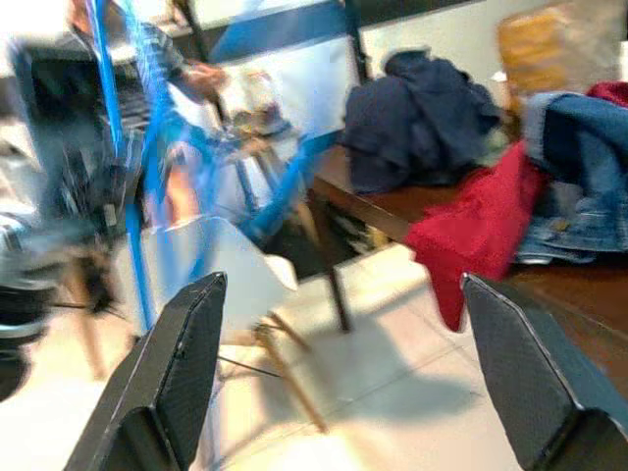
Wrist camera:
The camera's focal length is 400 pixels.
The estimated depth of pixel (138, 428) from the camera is 2.5 inches.
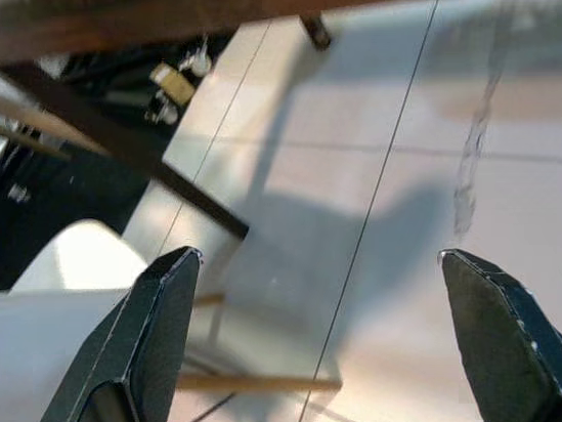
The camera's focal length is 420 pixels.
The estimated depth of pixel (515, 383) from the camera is 3.0 inches.
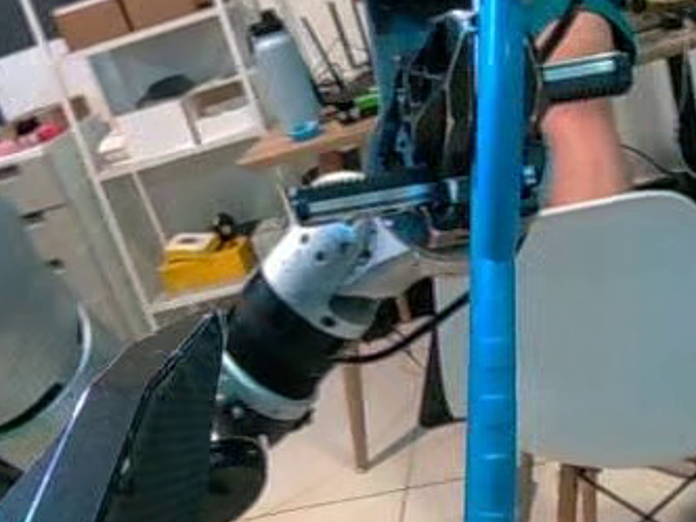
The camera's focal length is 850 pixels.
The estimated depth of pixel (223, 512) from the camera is 16.1 inches.
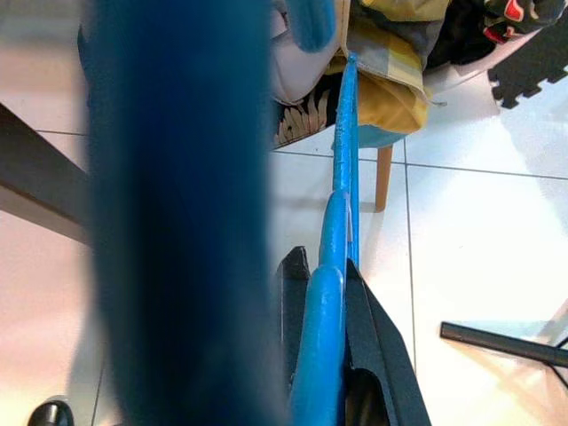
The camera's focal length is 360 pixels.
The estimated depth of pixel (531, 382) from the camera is 24.7 inches.
